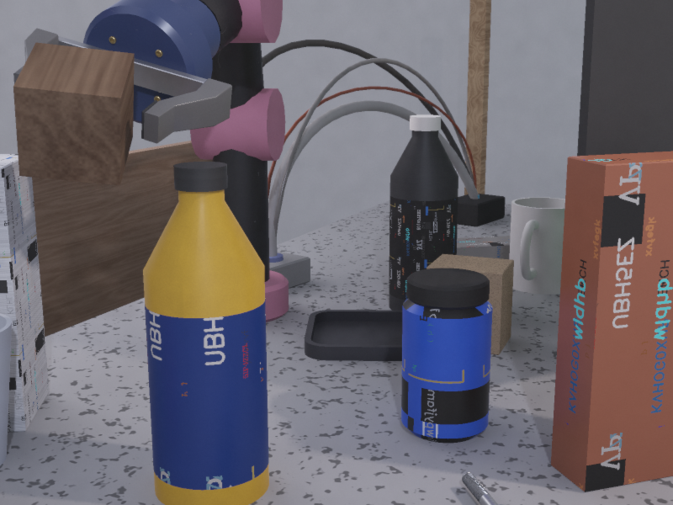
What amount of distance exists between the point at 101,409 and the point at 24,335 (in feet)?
0.27

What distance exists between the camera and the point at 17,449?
24.13 inches

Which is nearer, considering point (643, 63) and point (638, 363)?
point (638, 363)

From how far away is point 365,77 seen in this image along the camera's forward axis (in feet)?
14.29

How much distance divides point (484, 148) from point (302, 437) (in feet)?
9.26

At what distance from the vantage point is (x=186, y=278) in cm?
49.8

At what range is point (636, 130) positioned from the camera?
59.1 centimetres

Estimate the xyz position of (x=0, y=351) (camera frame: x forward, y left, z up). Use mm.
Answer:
(567, 208, -61)

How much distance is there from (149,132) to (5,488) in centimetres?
23.5

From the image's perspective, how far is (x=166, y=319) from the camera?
0.51m

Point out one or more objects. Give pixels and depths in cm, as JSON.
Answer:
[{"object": "bottle", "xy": [206, 349], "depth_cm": 50.6}, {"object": "block", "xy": [75, 114], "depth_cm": 52.4}]

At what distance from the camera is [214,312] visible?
19.78 inches

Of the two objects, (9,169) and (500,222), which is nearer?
(9,169)

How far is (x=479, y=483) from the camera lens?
54.0cm

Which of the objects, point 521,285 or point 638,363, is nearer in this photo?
point 638,363

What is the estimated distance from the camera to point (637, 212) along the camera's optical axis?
51.9 centimetres

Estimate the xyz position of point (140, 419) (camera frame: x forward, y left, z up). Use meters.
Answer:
(0.659, 0.141, -0.120)

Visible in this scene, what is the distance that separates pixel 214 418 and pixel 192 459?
29 millimetres
